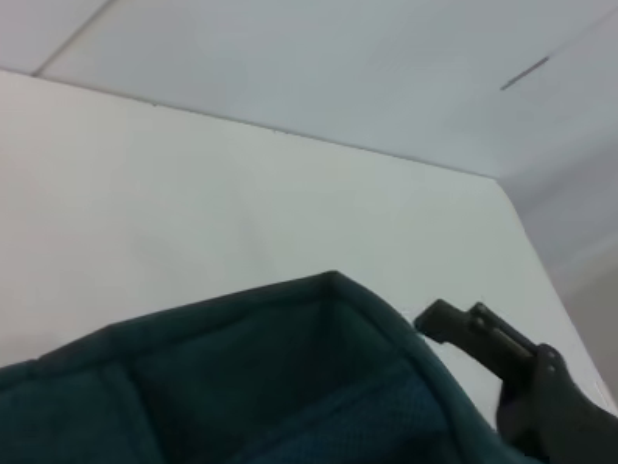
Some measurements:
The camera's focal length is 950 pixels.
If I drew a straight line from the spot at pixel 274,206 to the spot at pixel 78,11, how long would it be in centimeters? 20.4
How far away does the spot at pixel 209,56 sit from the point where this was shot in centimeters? 54.5
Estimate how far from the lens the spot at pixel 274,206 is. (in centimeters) 62.3
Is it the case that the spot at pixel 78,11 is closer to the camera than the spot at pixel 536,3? Yes.
